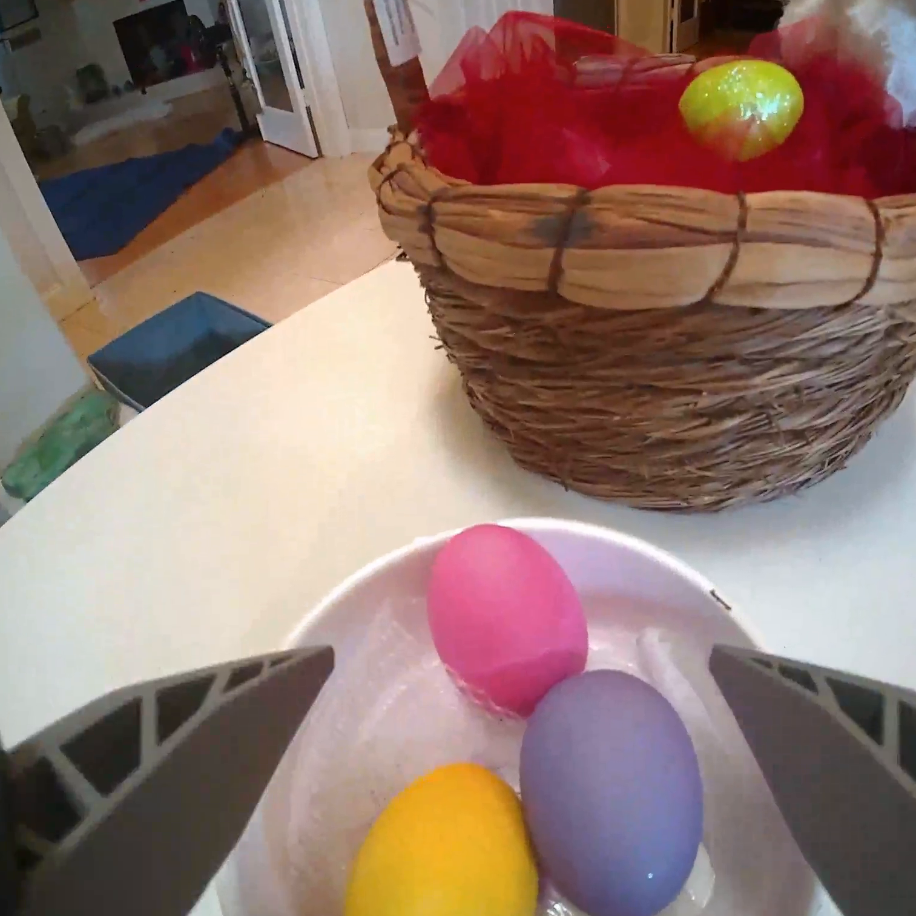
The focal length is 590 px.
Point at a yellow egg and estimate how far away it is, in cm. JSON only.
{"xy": [441, 886], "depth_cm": 10.8}
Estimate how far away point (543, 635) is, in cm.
14.6
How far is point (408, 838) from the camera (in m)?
0.12
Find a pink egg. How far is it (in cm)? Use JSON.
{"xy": [504, 629], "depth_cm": 14.4}
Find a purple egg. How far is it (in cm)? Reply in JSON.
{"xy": [611, 794], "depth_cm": 11.8}
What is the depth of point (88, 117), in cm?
395.5
